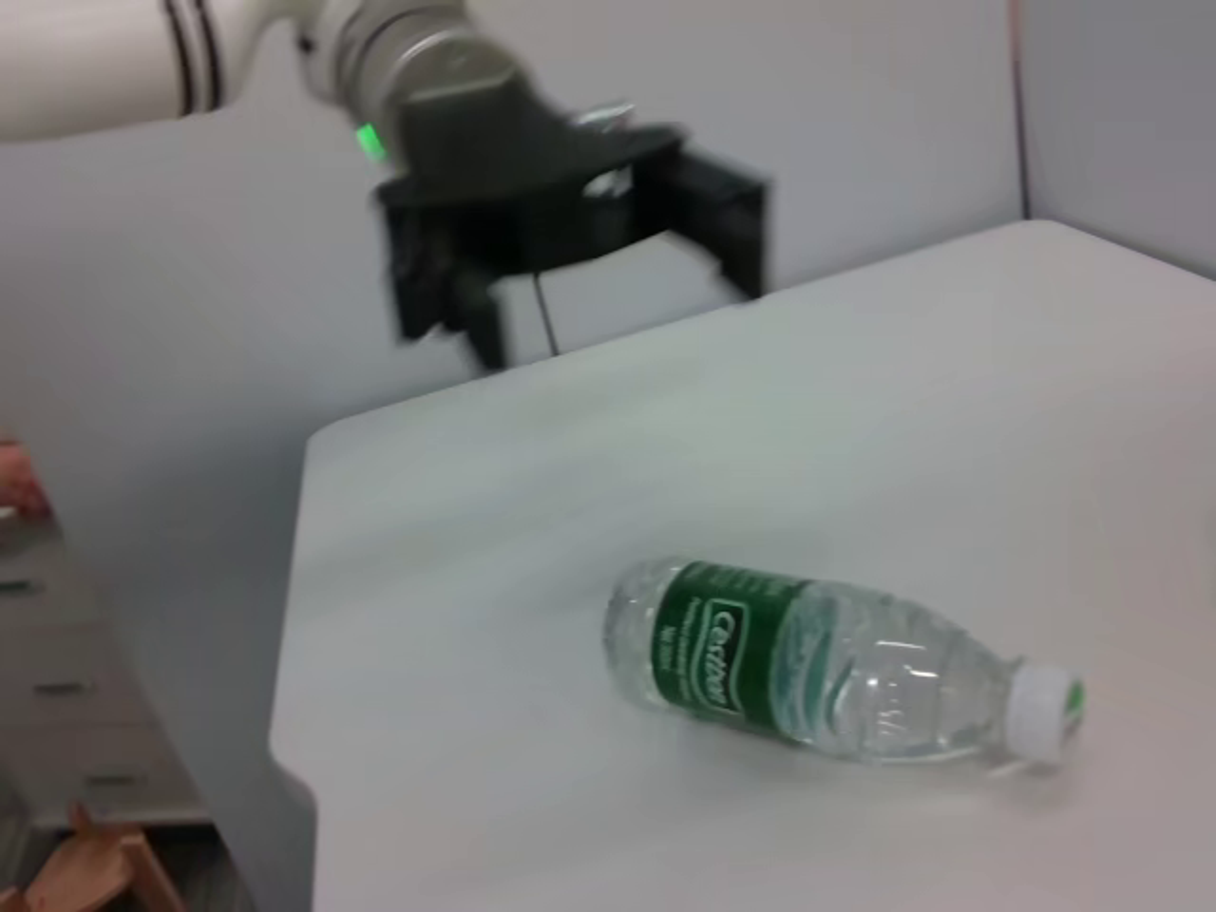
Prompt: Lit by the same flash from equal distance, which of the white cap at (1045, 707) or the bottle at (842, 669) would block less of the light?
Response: The white cap

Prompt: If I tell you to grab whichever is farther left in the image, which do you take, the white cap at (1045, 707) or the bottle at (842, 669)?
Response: The bottle

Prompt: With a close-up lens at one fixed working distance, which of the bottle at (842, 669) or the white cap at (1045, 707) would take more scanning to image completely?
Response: The bottle

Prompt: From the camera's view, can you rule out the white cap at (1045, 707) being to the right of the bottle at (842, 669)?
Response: No

